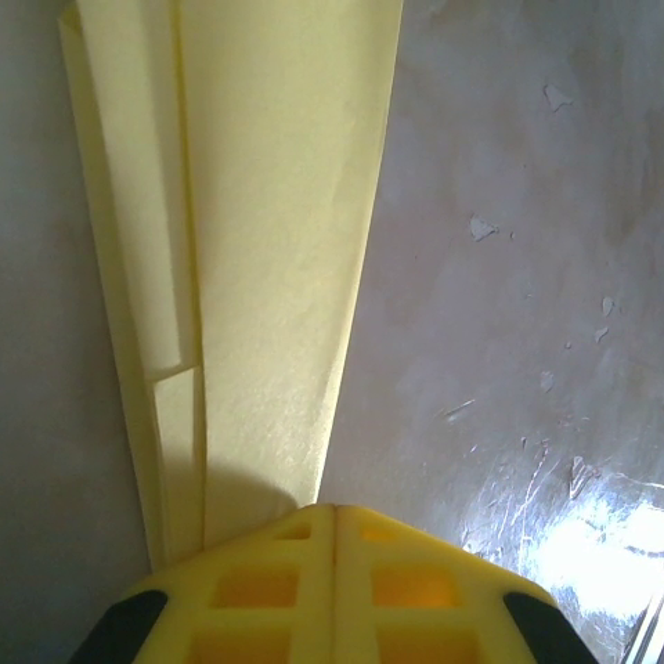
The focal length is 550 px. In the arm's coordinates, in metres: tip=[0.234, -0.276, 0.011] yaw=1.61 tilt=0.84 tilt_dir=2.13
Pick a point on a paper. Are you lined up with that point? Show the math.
Paper: pixel (270, 249)
Where the gripper would land if lowered straight down: (317, 528)
Offset right in the picture ≈ -0.014 m
Offset up in the picture ≈ 0.048 m
Picture right, in the arm's axes = (cos(yaw), sin(yaw)) = (cos(1.61), sin(1.61)) = (-0.039, 0.999)
Picture up, in the arm's axes = (-sin(yaw), cos(yaw)) = (-0.999, -0.039)
Move = offset right × picture right + offset up × picture up = -0.014 × (-0.039, 0.999) + 0.048 × (-0.999, -0.039) = (-0.047, -0.016) m
New position = tip + move = (0.234, -0.276) + (-0.047, -0.016) = (0.187, -0.292) m
Distance to move = √((-0.047)² + (-0.016)²) = 0.050 m
Lined up (within 0.02 m)? 0.050 ≥ 0.02, so no
